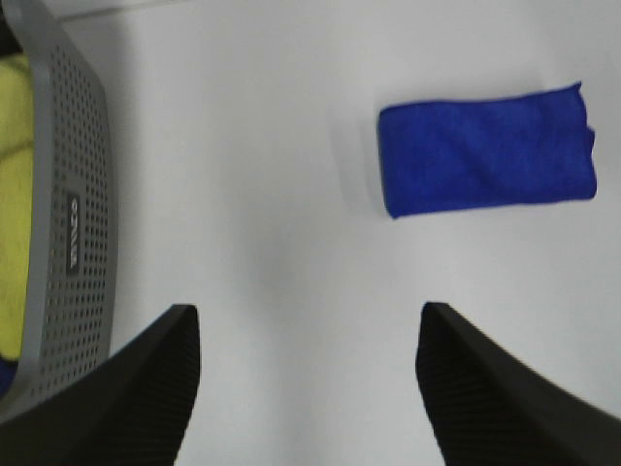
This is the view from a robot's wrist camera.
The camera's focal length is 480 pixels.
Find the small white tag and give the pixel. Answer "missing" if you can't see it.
missing

